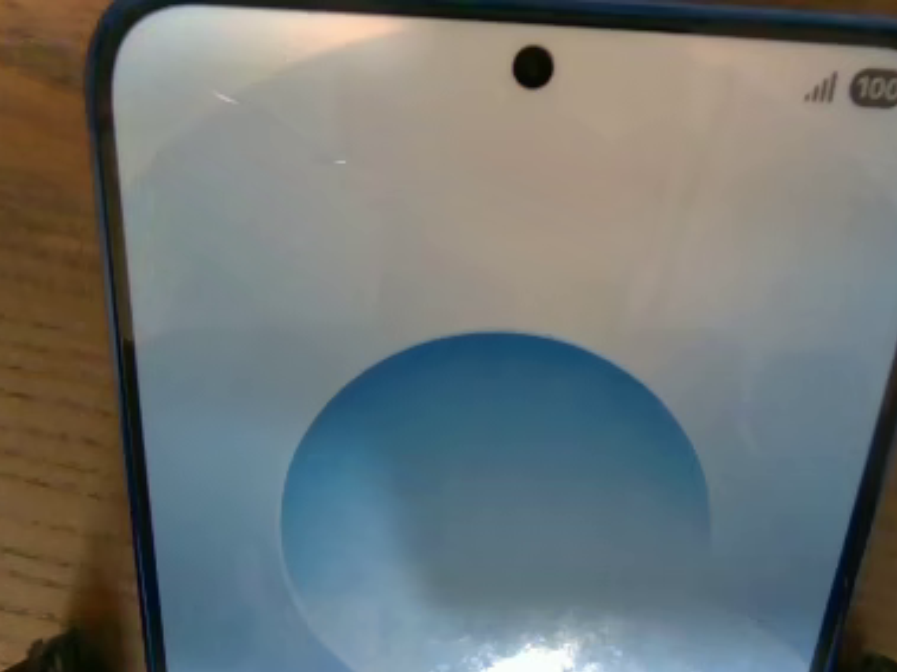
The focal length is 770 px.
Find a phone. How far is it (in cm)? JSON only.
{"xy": [531, 237], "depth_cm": 6.8}
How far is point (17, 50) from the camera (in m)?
0.070
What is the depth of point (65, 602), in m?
0.092
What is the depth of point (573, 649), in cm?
8.3
